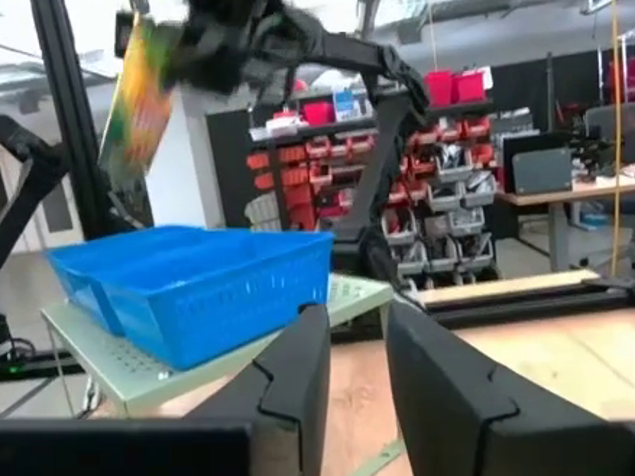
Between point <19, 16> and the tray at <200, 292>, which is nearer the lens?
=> Should be the tray at <200, 292>.
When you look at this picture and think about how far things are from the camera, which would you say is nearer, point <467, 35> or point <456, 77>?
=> Point <456, 77> is the nearer one.
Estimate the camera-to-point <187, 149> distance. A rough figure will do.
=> 4.5 meters, roughly.
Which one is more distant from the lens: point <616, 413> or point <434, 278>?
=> Point <434, 278> is the more distant one.
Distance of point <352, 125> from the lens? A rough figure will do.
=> I'd say 2.1 meters.
